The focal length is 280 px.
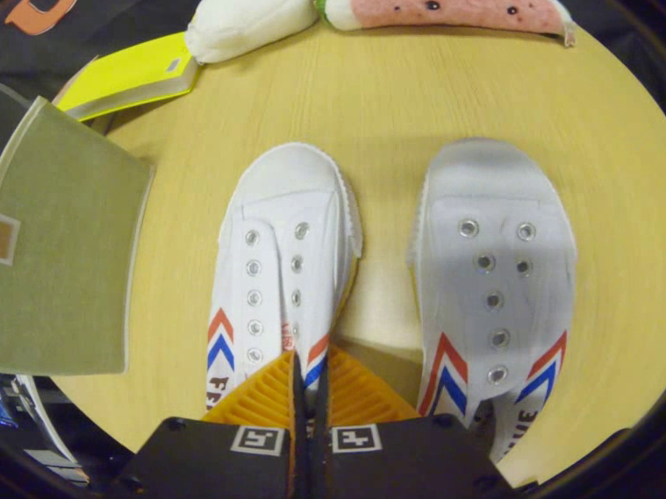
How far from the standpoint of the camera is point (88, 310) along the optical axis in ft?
0.592

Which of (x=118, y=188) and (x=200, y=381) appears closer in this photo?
(x=200, y=381)

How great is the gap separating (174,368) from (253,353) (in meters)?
0.123

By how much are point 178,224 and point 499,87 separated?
0.326 meters

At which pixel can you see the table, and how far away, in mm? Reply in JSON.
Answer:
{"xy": [391, 96], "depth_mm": 200}

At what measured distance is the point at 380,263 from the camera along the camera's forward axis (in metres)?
0.172

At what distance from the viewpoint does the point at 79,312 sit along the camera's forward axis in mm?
170

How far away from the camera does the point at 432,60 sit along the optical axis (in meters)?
0.199

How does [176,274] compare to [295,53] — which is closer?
[176,274]

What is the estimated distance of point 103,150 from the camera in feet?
0.613

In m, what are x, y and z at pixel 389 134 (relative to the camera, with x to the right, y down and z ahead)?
(0.043, -0.097, 0.192)

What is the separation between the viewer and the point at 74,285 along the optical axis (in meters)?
0.167

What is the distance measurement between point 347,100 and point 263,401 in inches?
9.79

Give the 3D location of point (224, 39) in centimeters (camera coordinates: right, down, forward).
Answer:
(-11.4, -26.3, 20.6)

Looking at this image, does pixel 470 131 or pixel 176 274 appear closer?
pixel 470 131

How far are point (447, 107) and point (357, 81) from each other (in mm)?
89

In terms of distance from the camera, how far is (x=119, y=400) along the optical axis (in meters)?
0.204

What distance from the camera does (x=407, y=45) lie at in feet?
0.695
